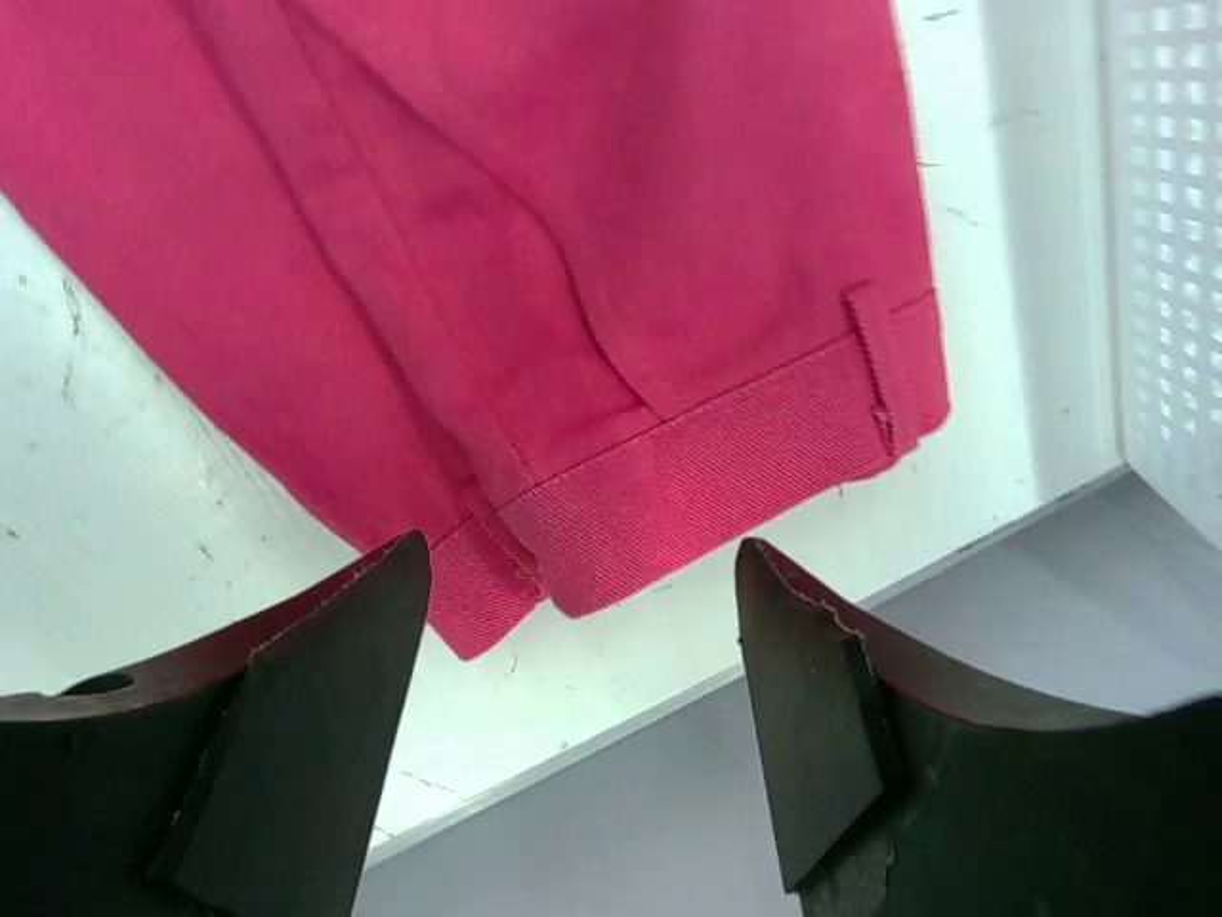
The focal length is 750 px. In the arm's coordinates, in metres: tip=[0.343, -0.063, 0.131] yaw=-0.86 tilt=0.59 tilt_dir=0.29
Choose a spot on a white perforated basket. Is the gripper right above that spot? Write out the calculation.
White perforated basket: at (1165, 42)
Where the gripper would land: (519, 435)
Gap right in the image ≈ 0.203 m
Gap up in the image ≈ 0.113 m
Image right, in the arm's axes = (cos(yaw), sin(yaw)) = (cos(-0.86), sin(-0.86)) = (0.652, -0.758)
Image up, in the arm's axes = (-sin(yaw), cos(yaw)) = (0.758, 0.652)
Move = gap right · image right + gap up · image up = 0.203 · (0.652, -0.758) + 0.113 · (0.758, 0.652) = (0.218, -0.080) m
Goal = tip + move = (0.343, -0.063) + (0.218, -0.080) = (0.561, -0.143) m
Length of the move = √(0.218² + (-0.080)²) = 0.232 m
Lined up (within 0.02 m)? 0.232 ≥ 0.02, so no
